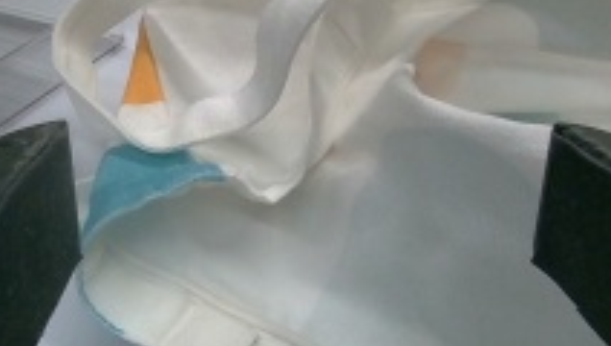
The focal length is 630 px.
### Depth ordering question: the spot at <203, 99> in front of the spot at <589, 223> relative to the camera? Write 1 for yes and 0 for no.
0

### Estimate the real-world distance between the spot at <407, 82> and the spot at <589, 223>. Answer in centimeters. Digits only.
14.8

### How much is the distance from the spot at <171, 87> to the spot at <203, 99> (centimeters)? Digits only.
1.8

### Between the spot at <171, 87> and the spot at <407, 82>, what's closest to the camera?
spot at <407, 82>

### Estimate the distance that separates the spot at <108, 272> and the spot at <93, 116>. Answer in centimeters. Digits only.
7.0

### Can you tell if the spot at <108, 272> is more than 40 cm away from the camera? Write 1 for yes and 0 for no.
0

